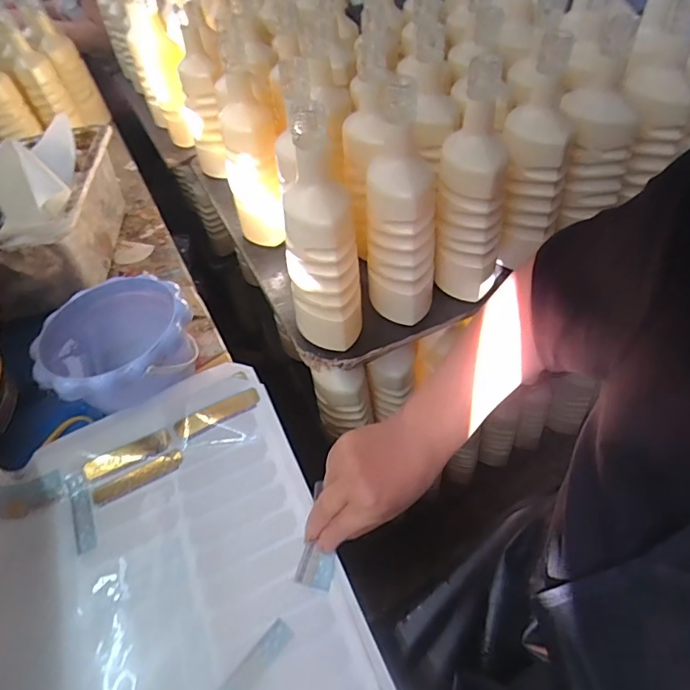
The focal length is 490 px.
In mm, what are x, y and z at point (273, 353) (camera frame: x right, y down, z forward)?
(-188, 22, 1293)

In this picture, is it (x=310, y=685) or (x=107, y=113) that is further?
(x=107, y=113)

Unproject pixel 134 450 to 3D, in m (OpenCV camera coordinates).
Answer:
(-0.220, 0.110, 0.515)

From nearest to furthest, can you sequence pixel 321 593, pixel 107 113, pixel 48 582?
pixel 321 593 → pixel 48 582 → pixel 107 113

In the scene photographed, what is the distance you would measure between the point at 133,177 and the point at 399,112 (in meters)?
0.714

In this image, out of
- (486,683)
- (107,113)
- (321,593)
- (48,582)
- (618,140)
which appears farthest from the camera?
(107,113)

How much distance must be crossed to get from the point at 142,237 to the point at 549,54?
2.071ft

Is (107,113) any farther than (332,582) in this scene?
Yes

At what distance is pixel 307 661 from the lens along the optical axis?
0.380 meters

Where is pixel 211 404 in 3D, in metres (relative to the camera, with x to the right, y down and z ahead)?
(-0.144, 0.065, 0.531)

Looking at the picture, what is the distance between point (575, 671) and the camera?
25.0cm

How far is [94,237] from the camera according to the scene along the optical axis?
70.5 centimetres

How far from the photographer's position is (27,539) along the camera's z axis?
0.474 metres

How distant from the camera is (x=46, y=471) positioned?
1.673 feet

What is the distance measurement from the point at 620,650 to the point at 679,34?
0.603m

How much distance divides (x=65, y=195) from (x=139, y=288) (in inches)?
7.02

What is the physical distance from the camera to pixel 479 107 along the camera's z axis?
45.6 cm

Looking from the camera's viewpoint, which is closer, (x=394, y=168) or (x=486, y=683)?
(x=486, y=683)

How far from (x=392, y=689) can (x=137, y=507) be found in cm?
28.8

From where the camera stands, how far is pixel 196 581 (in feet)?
1.389

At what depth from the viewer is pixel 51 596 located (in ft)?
1.455

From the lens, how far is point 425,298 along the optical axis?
21.64 inches

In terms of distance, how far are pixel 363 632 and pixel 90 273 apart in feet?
1.865
